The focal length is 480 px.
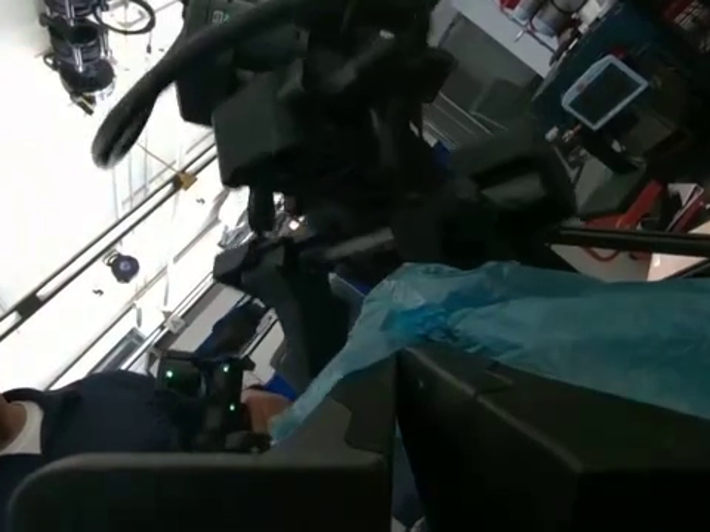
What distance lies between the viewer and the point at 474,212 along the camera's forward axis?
0.622 feet

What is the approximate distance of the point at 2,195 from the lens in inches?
117.91

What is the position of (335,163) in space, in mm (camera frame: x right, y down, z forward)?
(-9, -44, 207)

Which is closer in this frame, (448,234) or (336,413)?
(336,413)

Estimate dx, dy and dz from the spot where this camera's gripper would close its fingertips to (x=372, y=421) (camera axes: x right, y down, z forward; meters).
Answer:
(-0.006, 0.002, -0.044)

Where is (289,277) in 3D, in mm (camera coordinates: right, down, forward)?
(-32, 6, 233)

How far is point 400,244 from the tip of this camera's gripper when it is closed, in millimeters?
95

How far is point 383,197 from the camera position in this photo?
0.22 metres

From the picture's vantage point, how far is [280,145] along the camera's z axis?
18.9 cm

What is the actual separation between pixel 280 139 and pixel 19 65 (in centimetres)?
316.4

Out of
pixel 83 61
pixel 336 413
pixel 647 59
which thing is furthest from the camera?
pixel 83 61

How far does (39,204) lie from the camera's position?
331.6 cm

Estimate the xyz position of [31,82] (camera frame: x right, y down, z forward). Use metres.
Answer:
(-1.857, -1.057, 2.686)

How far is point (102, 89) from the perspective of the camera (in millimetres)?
2844

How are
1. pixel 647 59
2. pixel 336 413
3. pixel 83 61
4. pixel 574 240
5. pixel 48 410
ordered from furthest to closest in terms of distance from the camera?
pixel 83 61, pixel 647 59, pixel 48 410, pixel 574 240, pixel 336 413

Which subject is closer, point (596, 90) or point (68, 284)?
point (596, 90)

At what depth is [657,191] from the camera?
7.427 ft

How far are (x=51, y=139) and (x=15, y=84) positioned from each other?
48.9cm

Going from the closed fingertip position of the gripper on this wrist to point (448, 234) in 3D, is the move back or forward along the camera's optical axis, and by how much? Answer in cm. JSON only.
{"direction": "forward", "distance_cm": 8.5}

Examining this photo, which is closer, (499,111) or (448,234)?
(448,234)

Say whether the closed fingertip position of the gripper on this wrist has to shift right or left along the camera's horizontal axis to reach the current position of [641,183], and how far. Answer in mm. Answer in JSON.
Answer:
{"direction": "right", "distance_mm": 1349}

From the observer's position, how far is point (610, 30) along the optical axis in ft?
6.87

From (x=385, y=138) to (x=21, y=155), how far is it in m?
3.51

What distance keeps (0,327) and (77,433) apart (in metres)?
2.30

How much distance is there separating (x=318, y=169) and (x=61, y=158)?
145.36 inches

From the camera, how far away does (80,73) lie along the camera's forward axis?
8.726 ft
